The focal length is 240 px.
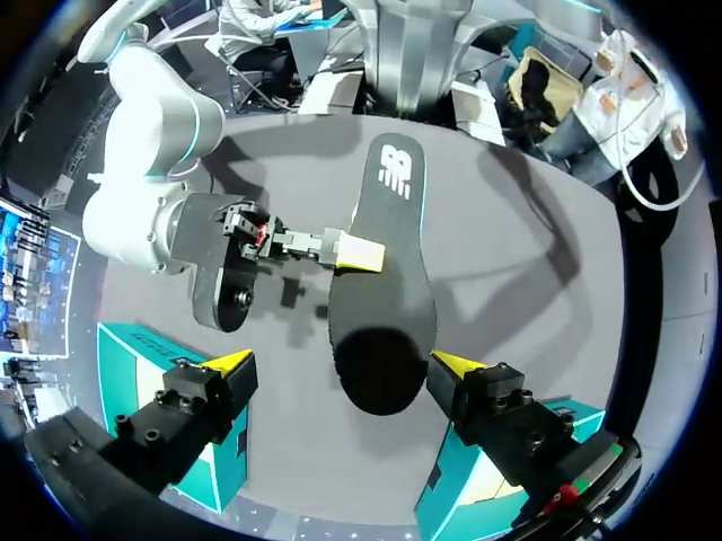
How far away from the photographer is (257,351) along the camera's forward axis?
407 mm

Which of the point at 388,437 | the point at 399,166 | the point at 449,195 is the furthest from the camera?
the point at 449,195

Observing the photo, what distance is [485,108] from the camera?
0.747m

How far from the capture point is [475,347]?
388mm

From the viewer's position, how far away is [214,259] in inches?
6.34

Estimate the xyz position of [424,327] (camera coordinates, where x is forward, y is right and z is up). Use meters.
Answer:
(0.181, 0.059, -0.047)

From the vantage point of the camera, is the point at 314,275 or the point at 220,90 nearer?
the point at 314,275

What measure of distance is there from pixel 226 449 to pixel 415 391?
360mm

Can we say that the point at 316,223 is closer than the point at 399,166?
No

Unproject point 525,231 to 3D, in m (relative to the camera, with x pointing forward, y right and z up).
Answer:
(0.421, 0.384, 0.082)

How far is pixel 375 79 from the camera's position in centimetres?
68.9

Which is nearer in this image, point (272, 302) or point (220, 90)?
point (272, 302)

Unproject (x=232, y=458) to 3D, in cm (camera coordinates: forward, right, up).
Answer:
(29.9, -22.2, -35.7)

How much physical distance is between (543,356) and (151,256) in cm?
67.3

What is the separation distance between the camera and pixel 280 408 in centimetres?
38.4

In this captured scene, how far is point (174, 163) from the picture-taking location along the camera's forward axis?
0.216m

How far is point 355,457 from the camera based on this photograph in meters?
0.358

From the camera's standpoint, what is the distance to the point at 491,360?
38.1cm

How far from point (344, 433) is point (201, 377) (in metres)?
0.406

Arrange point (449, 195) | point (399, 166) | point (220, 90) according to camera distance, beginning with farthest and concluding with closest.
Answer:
point (220, 90)
point (449, 195)
point (399, 166)

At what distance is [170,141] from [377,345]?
0.306 m

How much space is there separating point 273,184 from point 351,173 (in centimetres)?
16.7

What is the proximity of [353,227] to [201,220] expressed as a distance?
0.128 meters
